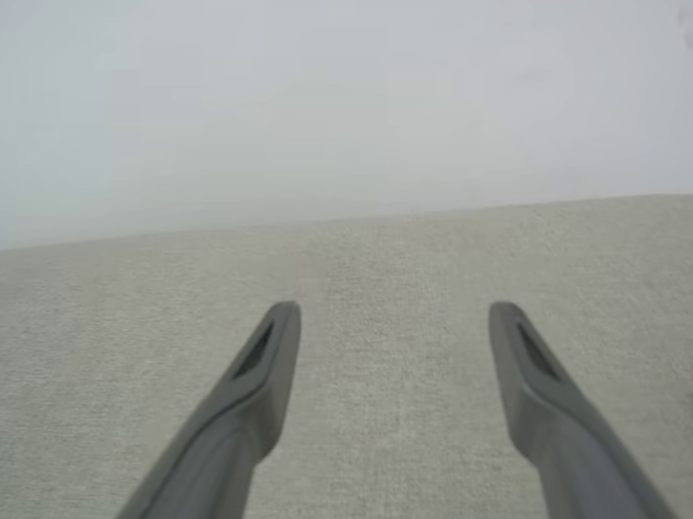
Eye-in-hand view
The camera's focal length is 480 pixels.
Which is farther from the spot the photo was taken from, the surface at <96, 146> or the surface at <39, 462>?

The surface at <96, 146>

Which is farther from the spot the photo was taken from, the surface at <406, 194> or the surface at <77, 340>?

The surface at <406, 194>

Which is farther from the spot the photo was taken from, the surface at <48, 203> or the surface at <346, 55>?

The surface at <48, 203>

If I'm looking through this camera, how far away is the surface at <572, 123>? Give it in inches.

20.9 inches

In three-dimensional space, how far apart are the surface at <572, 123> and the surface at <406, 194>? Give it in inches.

8.3 inches

